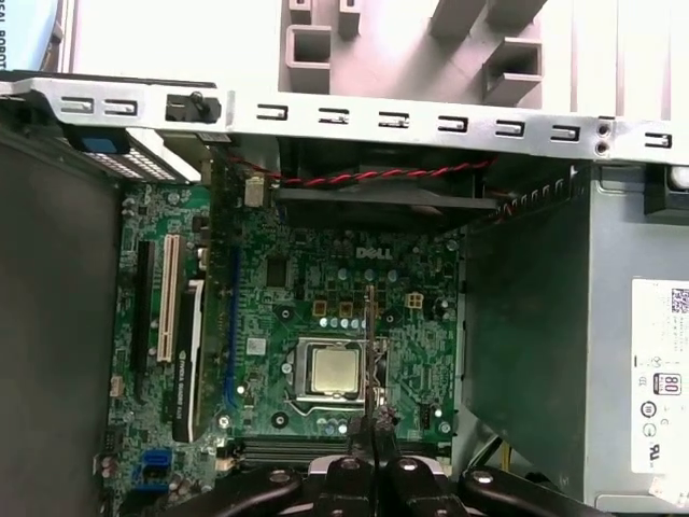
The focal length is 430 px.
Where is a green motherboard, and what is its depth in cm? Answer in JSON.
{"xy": [276, 376], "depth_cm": 30.3}
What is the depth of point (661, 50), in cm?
34.5
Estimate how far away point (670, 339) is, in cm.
17.3
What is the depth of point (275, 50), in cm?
32.7
